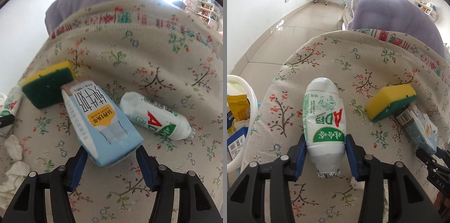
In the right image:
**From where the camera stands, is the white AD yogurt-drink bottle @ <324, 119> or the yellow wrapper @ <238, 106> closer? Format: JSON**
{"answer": "white AD yogurt-drink bottle"}

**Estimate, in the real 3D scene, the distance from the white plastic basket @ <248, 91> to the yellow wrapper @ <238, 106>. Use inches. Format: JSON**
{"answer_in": 3}

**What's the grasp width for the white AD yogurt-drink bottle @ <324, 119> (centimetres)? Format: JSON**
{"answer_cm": 5}

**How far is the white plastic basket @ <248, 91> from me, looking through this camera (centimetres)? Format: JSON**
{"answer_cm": 15}

